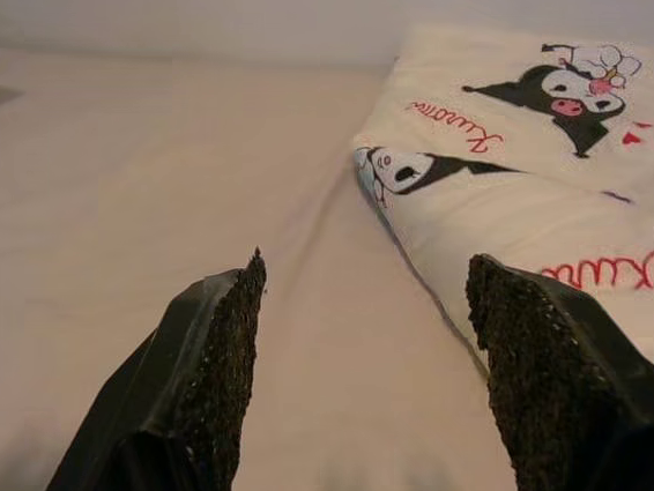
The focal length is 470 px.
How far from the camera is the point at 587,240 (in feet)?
1.263

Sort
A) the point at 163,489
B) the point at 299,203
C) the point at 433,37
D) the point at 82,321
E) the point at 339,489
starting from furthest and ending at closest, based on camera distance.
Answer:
the point at 433,37
the point at 299,203
the point at 82,321
the point at 339,489
the point at 163,489

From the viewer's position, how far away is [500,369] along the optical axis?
9.2cm

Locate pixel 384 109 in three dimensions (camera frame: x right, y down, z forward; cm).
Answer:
(8.7, -20.9, 72.2)

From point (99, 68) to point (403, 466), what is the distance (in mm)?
967

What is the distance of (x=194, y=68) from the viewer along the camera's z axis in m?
0.943

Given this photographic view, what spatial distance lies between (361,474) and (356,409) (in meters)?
0.054

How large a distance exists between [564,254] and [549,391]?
1.133 ft

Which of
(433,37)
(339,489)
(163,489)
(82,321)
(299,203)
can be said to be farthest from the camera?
(433,37)

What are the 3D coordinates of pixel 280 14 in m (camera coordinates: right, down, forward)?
(-0.089, -0.435, 0.877)

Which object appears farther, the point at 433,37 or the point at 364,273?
the point at 433,37

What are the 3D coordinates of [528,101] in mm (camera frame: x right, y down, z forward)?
(296, -212, 693)

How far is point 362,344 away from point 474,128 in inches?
14.12

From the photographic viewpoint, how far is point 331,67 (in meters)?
0.915

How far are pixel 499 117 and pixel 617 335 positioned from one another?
65.7cm

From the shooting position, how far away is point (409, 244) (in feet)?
1.658

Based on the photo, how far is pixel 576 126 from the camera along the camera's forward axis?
0.641m

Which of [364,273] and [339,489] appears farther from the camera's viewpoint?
[364,273]

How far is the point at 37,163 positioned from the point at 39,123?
115 mm

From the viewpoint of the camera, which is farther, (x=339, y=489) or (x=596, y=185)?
(x=596, y=185)

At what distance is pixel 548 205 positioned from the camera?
1.368 feet

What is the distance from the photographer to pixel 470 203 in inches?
17.50

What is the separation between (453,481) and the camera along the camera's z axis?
372 millimetres
